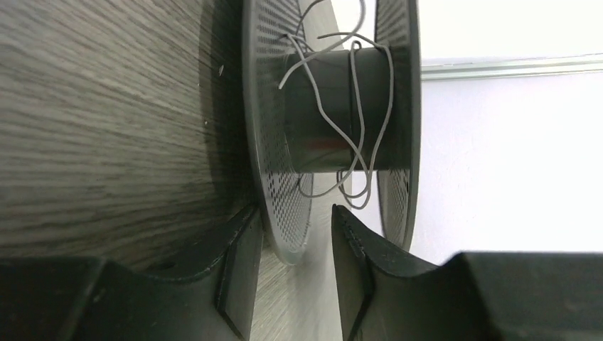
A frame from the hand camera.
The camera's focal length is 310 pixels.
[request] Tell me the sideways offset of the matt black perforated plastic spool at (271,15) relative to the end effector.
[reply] Left by 1.3 cm.
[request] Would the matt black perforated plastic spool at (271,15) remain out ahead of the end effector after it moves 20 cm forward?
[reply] No.
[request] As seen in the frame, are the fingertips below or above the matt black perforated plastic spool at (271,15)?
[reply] Below.
